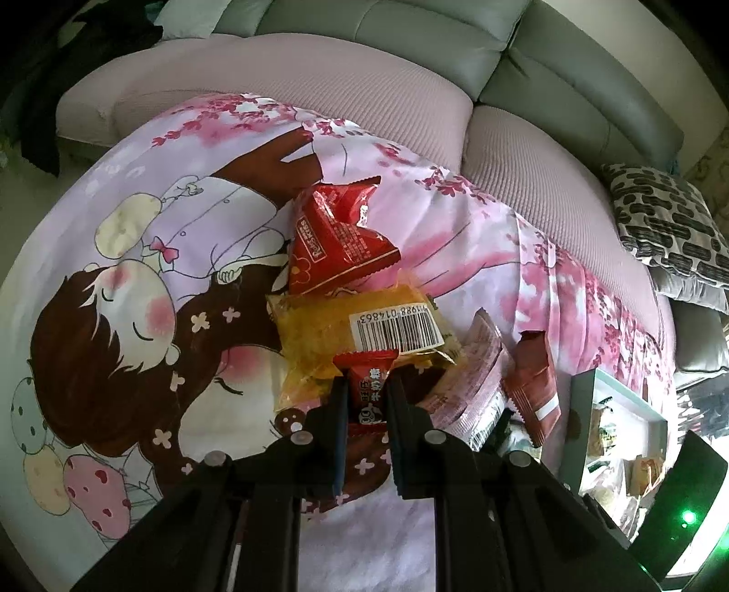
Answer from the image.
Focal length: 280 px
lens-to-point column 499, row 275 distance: 229mm
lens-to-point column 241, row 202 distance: 182mm
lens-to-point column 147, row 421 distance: 118mm
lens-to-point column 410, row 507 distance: 139mm
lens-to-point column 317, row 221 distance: 148mm
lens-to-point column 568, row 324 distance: 232mm
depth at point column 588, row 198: 388mm
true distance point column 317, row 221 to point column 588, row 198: 560mm
